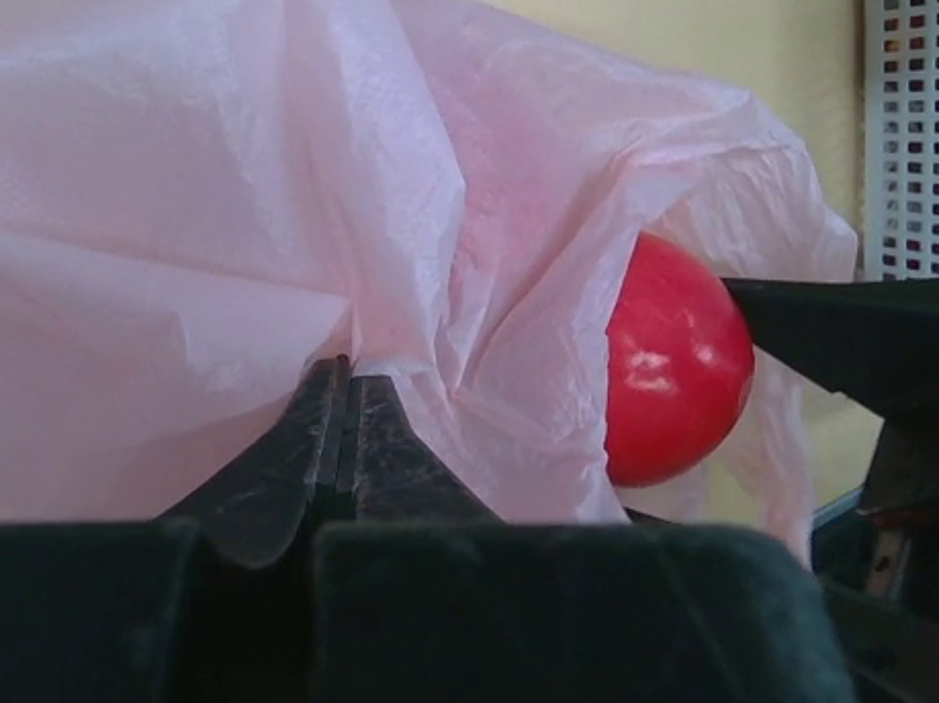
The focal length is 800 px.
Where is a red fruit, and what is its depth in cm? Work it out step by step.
Pixel: (680, 340)
Opposite edges: (678, 472), (683, 249)
Size in the image = sqrt((683 - 678)^2 + (472 - 249)^2) = 223 px
Real size: about 6.7 cm
Depth = focal length * real size / size in the image = 800 * 6.7 / 223 = 24.0 cm
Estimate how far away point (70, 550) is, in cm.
3.4
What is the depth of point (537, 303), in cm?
19.8
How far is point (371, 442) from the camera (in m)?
0.10
